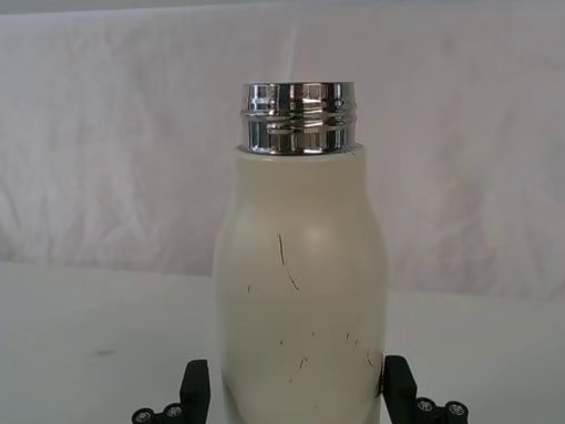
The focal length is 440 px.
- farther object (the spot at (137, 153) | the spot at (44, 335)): The spot at (137, 153).
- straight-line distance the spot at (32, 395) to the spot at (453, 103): 48.9 centimetres.
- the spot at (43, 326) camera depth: 42.2 centimetres.
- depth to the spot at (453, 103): 48.7 centimetres.
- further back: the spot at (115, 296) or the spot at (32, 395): The spot at (115, 296).
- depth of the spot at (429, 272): 54.3 centimetres.
